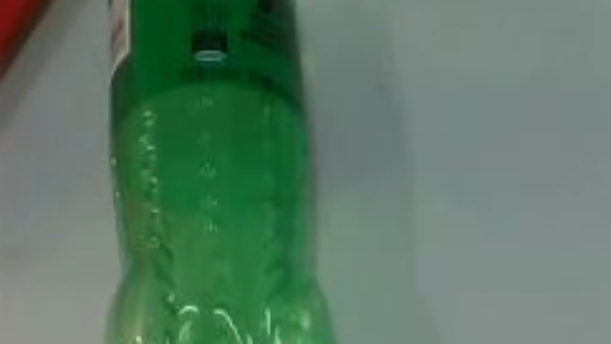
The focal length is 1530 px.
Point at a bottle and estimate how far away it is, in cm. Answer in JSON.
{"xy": [218, 314], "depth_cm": 42.2}
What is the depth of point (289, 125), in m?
0.46
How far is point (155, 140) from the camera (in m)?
0.44
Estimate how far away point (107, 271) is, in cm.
48.1
